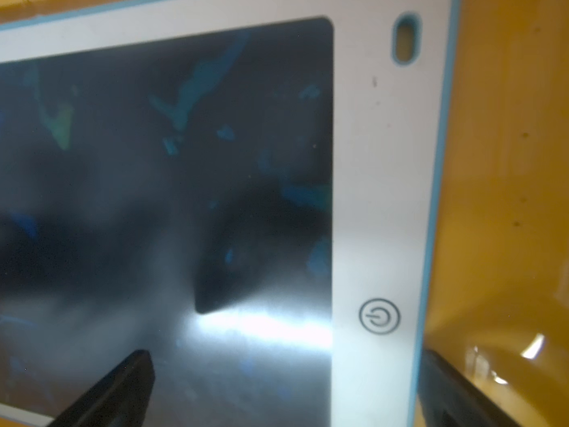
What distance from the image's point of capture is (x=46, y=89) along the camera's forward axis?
9.1cm

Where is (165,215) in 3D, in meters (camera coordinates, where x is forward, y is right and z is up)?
(0.093, -0.040, -0.001)

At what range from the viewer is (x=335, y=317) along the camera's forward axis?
89 mm

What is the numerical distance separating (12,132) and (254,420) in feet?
0.450

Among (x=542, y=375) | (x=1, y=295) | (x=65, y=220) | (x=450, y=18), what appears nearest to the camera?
(x=450, y=18)

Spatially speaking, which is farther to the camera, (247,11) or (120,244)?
(120,244)

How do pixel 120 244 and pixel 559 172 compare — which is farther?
pixel 120 244

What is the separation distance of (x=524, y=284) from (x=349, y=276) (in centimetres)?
5.0

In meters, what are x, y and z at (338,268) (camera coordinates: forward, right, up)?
(0.084, 0.017, -0.016)

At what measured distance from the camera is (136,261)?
0.334 feet

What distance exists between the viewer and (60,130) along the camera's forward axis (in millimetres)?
94

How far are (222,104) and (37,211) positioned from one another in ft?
0.290

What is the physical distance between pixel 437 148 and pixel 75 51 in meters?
0.110

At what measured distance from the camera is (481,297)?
0.082m

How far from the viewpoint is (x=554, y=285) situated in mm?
76

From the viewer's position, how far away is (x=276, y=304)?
92mm

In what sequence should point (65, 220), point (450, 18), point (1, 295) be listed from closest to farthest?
point (450, 18), point (65, 220), point (1, 295)

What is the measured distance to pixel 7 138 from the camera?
0.101 m

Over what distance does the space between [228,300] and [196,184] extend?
0.039 meters

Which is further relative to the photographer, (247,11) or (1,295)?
(1,295)

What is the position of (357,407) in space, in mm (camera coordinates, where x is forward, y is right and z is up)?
(98, 26, -65)

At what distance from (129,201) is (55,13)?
56 millimetres

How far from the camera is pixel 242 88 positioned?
0.246 feet
